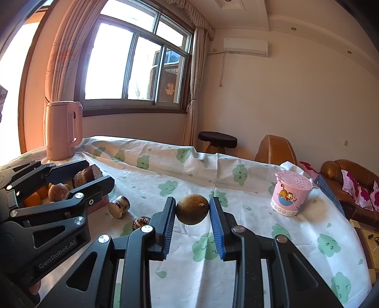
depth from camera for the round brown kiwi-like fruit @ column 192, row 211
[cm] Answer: 11.1 centimetres
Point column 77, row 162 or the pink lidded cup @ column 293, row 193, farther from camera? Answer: the pink lidded cup @ column 293, row 193
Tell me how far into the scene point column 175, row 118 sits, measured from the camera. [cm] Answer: 216.4 centimetres
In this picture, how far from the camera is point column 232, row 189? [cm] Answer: 37.1 centimetres
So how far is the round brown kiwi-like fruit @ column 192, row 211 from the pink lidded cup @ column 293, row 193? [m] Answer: 0.266 metres
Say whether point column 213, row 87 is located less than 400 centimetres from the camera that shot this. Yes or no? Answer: yes
